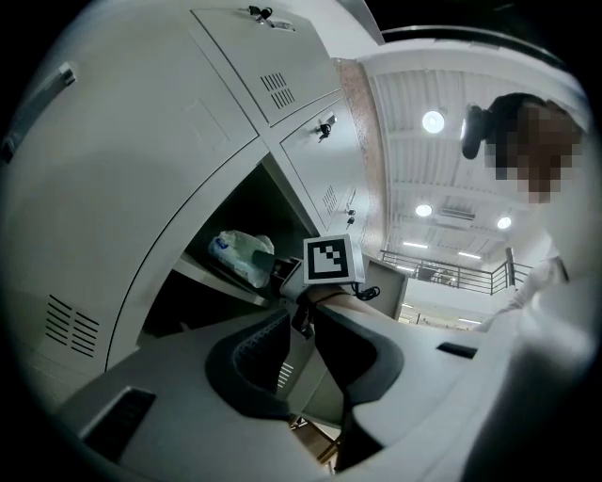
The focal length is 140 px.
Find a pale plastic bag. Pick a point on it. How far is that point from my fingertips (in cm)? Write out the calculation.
Where the fingertips would meet: pixel (312, 305), depth ≈ 11.0 cm
Pale plastic bag: pixel (235, 249), depth ≈ 28.4 cm
Forward = object depth - fingertip depth = 28.4 - 11.0 = 17.4 cm
Right of the fingertips ≈ -14.9 cm
Down from the fingertips ≈ -3.4 cm
Straight-line distance = √(forward² + right² + down²) = √(17.4² + (-14.9)² + (-3.4)²) = 23.2 cm
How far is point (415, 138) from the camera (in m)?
2.36
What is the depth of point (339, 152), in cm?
39.7
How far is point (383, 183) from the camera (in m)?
3.31
